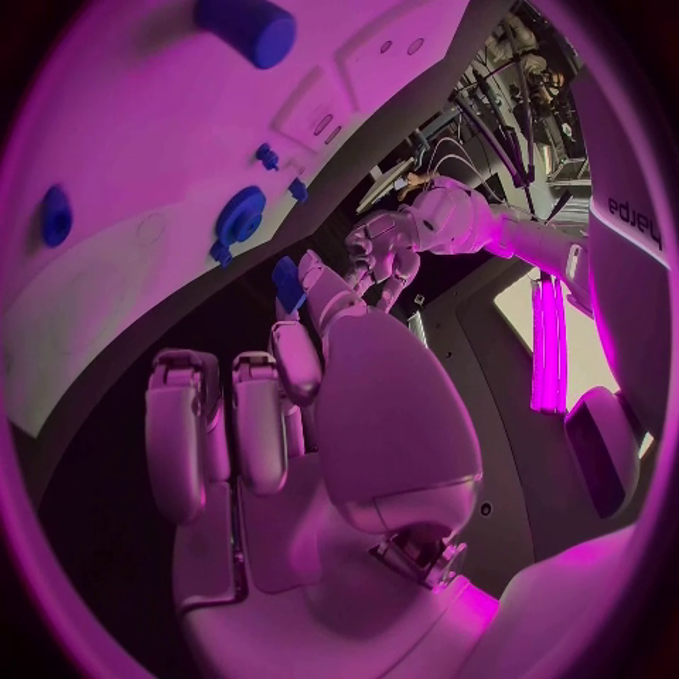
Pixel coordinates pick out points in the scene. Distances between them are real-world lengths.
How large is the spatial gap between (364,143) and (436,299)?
10.454ft

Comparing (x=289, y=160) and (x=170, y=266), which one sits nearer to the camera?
(x=170, y=266)

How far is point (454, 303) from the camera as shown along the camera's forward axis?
252.7 centimetres

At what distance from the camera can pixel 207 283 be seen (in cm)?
24.7

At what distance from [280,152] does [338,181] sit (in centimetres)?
29.0

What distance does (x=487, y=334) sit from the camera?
5.687 feet

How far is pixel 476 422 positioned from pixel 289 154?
1833mm

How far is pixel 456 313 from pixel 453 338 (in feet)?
1.482

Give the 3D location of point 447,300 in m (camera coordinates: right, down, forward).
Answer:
(1.811, -0.491, 2.696)

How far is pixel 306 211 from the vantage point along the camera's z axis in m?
0.390

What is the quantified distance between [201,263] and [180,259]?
1.73 inches

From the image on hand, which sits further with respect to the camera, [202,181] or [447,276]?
[447,276]

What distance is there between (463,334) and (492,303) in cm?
54.5

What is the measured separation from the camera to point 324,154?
0.695ft

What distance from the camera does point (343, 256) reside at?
175.5 centimetres

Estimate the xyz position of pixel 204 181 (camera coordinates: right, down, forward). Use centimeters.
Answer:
(-9.0, -8.8, 9.8)

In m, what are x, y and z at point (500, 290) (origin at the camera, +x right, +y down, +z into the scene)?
(2.186, -0.511, 1.917)

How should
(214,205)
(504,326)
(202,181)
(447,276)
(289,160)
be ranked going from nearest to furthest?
(202,181) < (214,205) < (289,160) < (504,326) < (447,276)

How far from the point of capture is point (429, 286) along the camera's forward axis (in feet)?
9.712

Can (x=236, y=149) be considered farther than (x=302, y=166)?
No

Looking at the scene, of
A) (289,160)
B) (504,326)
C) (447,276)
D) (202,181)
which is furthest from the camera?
(447,276)

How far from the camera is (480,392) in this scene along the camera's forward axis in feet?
4.699

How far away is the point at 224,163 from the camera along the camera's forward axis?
10.0 cm
